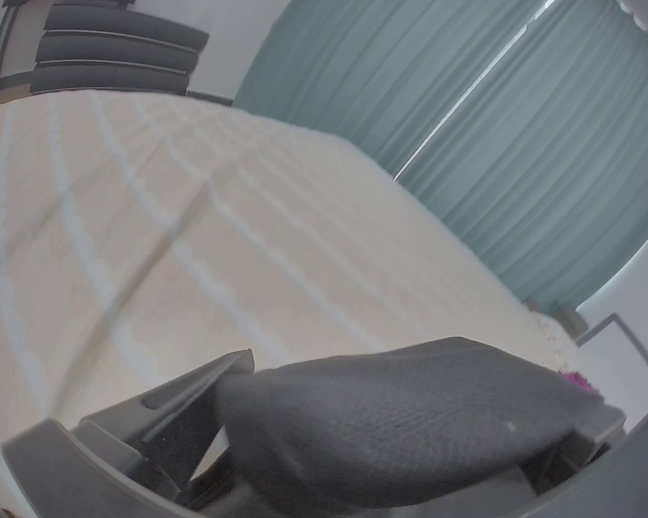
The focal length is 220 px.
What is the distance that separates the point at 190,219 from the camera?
198 mm

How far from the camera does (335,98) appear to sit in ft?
4.22

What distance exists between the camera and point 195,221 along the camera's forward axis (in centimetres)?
20.0

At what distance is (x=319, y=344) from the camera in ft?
0.61

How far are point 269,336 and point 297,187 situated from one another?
27.1cm

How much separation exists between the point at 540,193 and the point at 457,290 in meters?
1.17

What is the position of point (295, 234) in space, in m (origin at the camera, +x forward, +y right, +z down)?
(0.275, -0.037, -0.030)

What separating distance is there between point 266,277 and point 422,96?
143.8 centimetres

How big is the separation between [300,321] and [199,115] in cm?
44.0

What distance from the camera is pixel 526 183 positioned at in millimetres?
922

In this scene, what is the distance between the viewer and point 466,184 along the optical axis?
43.67 inches

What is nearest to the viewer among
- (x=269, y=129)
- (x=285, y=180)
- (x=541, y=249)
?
(x=285, y=180)

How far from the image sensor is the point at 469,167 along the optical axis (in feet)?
3.49

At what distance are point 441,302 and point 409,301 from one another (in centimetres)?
11.0

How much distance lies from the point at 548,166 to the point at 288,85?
75.06 inches

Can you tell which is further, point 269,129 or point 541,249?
point 541,249

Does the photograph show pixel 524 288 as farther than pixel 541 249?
Yes

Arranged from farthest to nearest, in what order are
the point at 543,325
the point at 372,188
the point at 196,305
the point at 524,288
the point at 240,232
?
1. the point at 524,288
2. the point at 543,325
3. the point at 372,188
4. the point at 240,232
5. the point at 196,305

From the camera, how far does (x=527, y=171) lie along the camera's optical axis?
89.4cm

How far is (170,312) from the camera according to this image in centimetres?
13.8

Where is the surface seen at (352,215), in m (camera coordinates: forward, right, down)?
(0.417, 0.054, -0.085)

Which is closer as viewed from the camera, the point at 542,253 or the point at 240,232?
the point at 240,232

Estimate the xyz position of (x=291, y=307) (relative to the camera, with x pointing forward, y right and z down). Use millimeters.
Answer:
(199, -30, 44)
